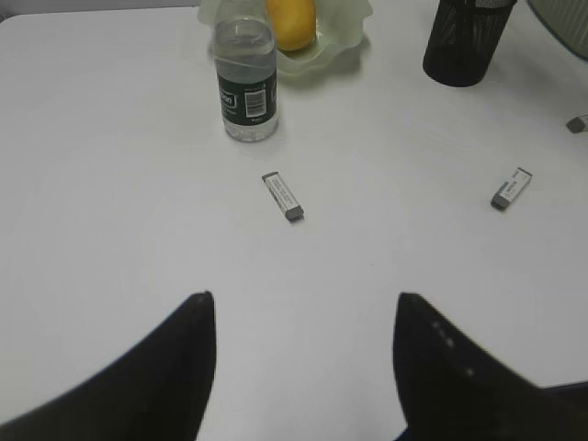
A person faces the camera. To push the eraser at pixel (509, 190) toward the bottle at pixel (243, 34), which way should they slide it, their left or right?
Right.
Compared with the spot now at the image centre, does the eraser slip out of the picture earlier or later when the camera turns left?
Earlier.
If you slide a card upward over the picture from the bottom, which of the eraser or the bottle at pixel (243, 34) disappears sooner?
The eraser.
